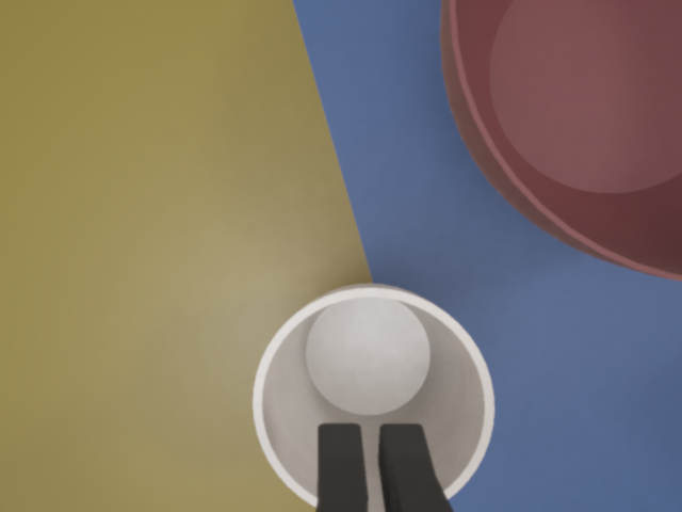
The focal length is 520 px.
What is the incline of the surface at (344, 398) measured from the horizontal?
0 degrees
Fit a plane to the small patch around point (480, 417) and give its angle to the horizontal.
86 degrees
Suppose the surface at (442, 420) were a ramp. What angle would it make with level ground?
82 degrees
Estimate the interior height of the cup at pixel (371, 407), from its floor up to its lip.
0.05 metres
